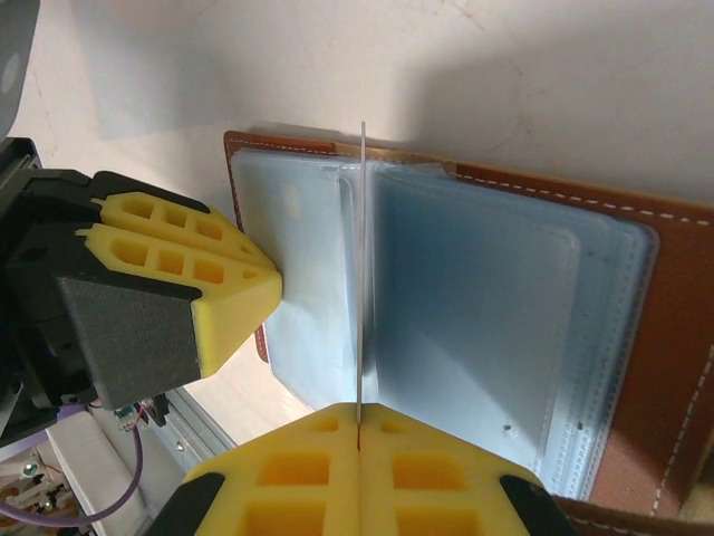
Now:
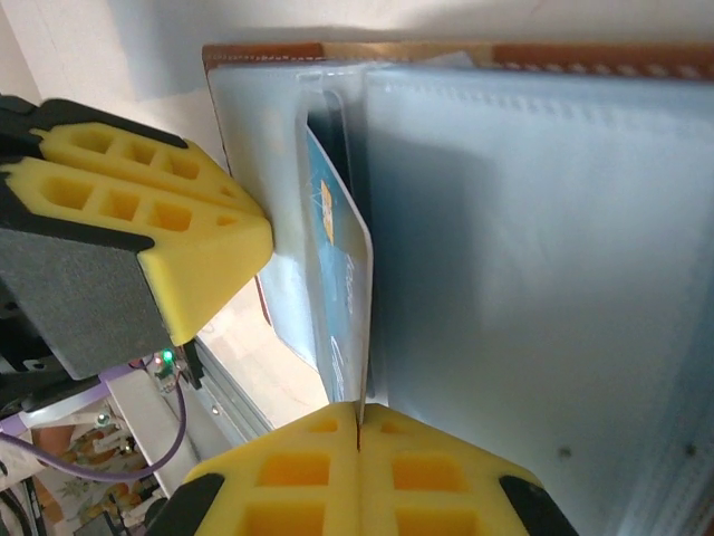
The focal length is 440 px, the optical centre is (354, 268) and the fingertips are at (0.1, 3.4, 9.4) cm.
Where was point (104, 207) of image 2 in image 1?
[159, 263]
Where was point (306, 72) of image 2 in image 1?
[326, 163]
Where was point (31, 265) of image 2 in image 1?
[105, 311]
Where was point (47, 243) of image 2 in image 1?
[122, 294]
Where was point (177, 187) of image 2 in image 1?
[209, 246]
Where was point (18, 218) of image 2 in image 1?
[99, 273]
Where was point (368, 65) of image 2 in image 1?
[371, 163]
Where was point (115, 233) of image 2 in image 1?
[173, 286]
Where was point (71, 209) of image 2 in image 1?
[136, 266]
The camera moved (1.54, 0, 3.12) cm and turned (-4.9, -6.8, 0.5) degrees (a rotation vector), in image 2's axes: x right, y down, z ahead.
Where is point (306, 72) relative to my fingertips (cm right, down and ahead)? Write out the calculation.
Same point in image 1: (326, 163)
Lens distortion: small
With the camera's turn undone = (326, 163) rotated by (4.9, 6.8, -0.5) degrees = (377, 122)
Parallax in x = 377 - 306 = 71 px
Pixels from centre = 377 - 354 = 23 px
Depth = (focal length × move right - pixels from centre × move ahead) / parallax = (440 × 1.54 - 23 × 3.12) / 71 = (677.6 - 71.76) / 71 = 605.84 / 71 = 8.5 cm
Right of the camera = (x - centre x) × depth / focal length = (306 - 354) × 8.5 / 440 = -0.9 cm
Down from the camera = (y - centre y) × depth / focal length = (72 - 268) × 8.5 / 440 = -3.8 cm
From the fingertips = (right, down, depth) - fingertips = (-0.9, -3.8, 8.5) - (0.1, 3.4, 9.4) = (-1.0, -7.2, -0.9) cm
Is that point where the fingertips would close? no
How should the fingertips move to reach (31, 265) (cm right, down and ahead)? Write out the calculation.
Same point in image 1: (105, 311)
Lens distortion: small
With the camera's turn undone = (105, 311) rotated by (4.9, 6.8, -0.5) degrees = (171, 274)
Parallax in x = 171 - 31 = 140 px
Pixels from centre = 171 - 354 = -183 px
Depth = (focal length × move right - pixels from centre × move ahead) / parallax = (440 × 1.54 - (-183) × 3.12) / 140 = (677.6 - (-570.96)) / 140 = 1248.56 / 140 = 8.9 cm
Right of the camera = (x - centre x) × depth / focal length = (31 - 354) × 8.9 / 440 = -6.5 cm
Down from the camera = (y - centre y) × depth / focal length = (265 - 268) × 8.9 / 440 = -0.1 cm
From the fingertips = (right, down, depth) - fingertips = (-6.5, -0.1, 8.9) - (0.1, 3.4, 9.4) = (-6.6, -3.5, -0.5) cm
Is that point where the fingertips would close? no
